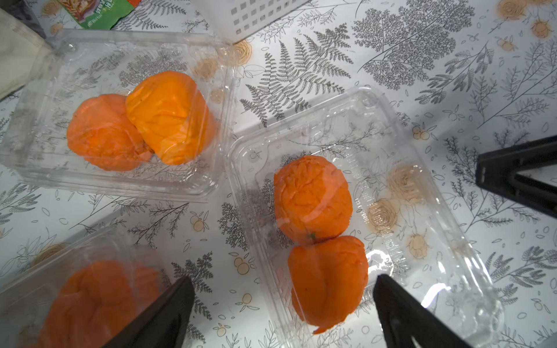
Input: Work out how far left or right the white basket at x=235, y=18 is from the claw. Roughly is fine.
Output: Left: 5 centimeters
Input: Work out how far left or right the container at x=349, y=131 is from the claw. Roughly is fine.
Output: Right: 7 centimeters
Input: I want to point straight at the white basket at x=235, y=18. In my camera view, up or down?
Output: Up
